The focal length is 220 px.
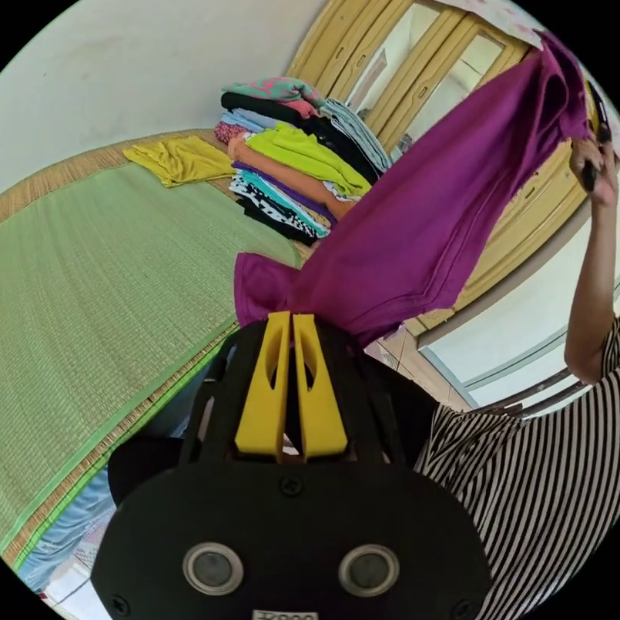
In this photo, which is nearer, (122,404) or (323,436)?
(323,436)

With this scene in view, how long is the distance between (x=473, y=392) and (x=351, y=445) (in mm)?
2125

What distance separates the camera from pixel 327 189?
527 millimetres

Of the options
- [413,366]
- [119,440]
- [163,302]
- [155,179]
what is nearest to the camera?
[119,440]

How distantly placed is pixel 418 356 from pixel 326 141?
4.944ft

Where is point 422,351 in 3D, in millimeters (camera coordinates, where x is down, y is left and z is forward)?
(306, -866, 1517)

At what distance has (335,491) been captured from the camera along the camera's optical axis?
0.141ft

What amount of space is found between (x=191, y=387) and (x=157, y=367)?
63 millimetres

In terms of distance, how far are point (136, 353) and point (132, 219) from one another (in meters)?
0.36

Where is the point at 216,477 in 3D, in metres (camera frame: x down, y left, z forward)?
(0.045, 0.024, 0.044)

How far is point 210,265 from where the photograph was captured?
43.4 centimetres

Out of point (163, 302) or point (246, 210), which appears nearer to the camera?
point (163, 302)

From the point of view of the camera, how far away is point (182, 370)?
295 millimetres

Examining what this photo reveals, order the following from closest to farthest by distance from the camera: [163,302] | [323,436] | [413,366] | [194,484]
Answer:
[194,484] → [323,436] → [163,302] → [413,366]

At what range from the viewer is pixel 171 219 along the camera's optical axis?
45.5cm

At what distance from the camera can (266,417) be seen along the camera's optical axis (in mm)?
67

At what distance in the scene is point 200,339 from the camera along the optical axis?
13.27 inches

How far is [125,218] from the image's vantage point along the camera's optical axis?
0.39 meters

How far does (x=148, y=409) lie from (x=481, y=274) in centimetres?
165.4

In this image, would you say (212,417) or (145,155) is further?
(145,155)

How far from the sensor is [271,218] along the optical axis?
60.6 cm

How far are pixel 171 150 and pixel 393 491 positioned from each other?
1.01 m

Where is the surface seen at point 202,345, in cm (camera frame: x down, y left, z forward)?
(5.8, 18.2, 33.2)
